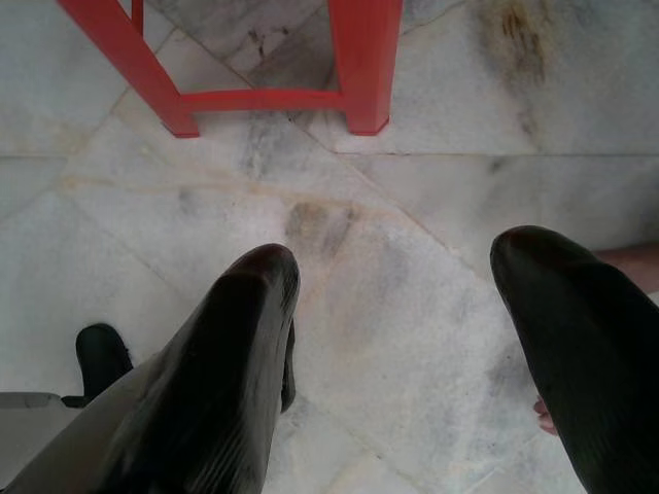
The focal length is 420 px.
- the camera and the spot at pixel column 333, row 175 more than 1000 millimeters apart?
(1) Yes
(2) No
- 2
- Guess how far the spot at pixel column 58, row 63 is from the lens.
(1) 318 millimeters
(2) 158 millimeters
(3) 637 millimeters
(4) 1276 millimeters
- 3
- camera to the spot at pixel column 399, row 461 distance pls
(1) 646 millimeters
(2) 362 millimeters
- 1
